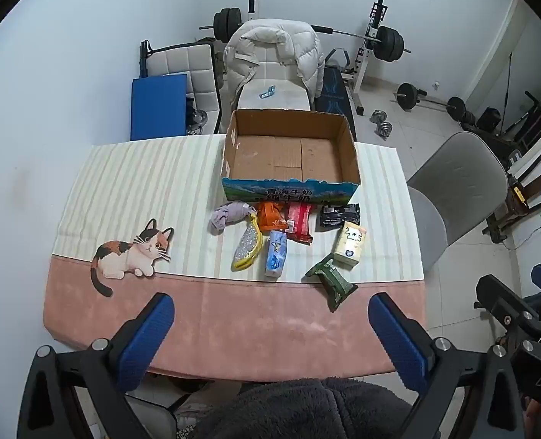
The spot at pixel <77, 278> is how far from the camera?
0.515 metres.
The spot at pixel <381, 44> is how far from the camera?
1.332 metres.
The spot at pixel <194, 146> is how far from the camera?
0.716 metres.
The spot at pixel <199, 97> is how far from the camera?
1.145 metres.
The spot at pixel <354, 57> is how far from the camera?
1.770 metres.
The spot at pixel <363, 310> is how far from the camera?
0.519 metres.
